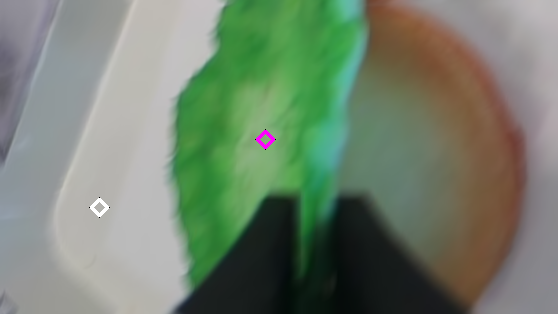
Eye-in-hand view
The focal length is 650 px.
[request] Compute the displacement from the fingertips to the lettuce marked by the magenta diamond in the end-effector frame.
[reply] 10 mm left, 11 mm up, 19 mm forward
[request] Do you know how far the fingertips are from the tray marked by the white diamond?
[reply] approximately 162 mm
